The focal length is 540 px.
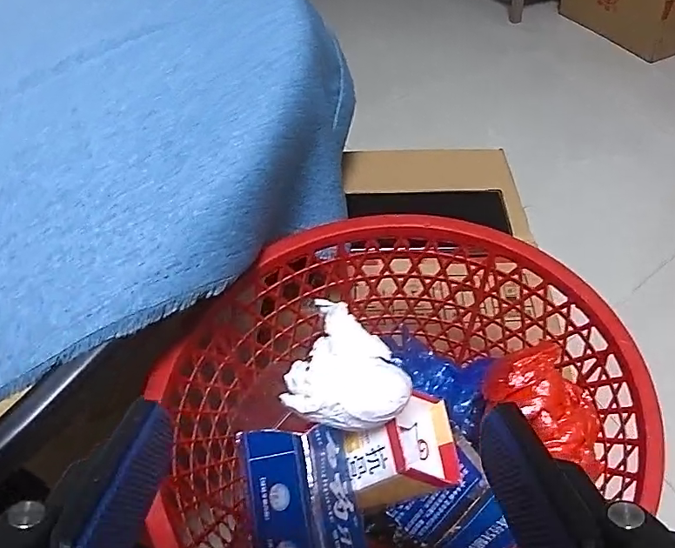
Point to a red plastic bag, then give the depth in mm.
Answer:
[543,398], 222 mm

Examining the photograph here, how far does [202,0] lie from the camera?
427mm

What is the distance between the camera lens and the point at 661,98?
1365 millimetres

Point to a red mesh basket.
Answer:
(591, 311)

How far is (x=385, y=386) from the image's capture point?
0.216 metres

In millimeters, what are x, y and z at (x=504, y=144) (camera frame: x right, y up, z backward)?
(410, 313, -1234)

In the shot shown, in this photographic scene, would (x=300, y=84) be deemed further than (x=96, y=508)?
Yes

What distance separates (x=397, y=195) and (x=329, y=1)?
171.8 cm

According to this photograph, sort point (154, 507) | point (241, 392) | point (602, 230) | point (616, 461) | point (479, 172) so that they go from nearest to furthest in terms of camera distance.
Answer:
1. point (154, 507)
2. point (616, 461)
3. point (241, 392)
4. point (479, 172)
5. point (602, 230)

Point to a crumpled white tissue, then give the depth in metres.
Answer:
(347, 381), 0.219 metres

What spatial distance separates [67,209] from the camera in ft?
0.823

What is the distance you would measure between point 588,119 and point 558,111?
8.8 centimetres

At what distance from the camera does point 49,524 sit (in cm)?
7.0

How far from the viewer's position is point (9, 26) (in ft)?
1.578

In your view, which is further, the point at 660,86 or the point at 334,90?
the point at 660,86

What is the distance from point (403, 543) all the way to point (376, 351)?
11.9cm

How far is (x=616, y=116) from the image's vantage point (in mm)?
1302

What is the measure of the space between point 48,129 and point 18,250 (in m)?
0.115

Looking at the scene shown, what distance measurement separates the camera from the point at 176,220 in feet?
0.778

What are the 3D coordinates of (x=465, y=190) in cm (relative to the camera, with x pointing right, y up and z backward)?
(12.0, 7.7, -48.6)
